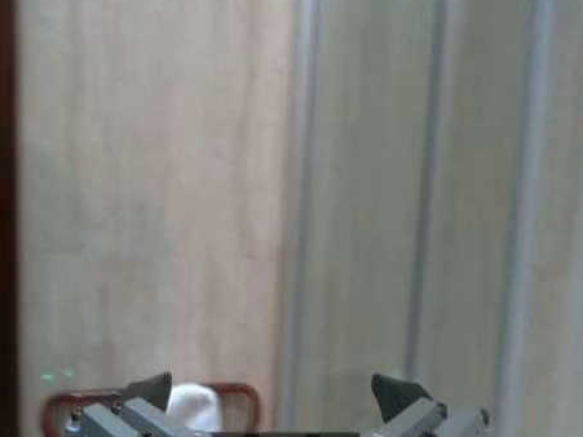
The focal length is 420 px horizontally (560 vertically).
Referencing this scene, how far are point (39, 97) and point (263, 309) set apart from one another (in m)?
0.496

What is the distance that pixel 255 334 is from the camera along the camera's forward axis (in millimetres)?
832

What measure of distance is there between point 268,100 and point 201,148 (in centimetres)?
14.6

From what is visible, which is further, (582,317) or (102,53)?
(582,317)

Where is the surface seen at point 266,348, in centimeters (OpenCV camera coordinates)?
(-5.1, 19.7, 84.0)

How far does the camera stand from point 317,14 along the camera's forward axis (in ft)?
2.638

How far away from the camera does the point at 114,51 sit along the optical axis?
28.37 inches

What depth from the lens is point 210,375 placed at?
80.9cm

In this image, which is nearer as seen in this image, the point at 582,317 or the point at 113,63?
the point at 113,63

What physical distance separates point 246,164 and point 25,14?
421 mm

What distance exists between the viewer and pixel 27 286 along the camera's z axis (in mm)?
698

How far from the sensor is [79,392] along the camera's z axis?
73.3 cm

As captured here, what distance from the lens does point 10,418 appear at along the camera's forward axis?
692mm

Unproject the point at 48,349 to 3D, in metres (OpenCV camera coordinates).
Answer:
(-0.442, 0.179, 0.715)

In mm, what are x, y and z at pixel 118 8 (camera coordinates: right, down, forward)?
(-303, -274, 720)

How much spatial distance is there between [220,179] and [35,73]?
1.128ft

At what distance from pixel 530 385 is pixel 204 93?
0.860m

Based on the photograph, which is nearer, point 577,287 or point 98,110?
point 98,110

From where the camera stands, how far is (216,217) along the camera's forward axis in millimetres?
795

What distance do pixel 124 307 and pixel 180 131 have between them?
10.44 inches

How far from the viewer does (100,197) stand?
2.387 feet
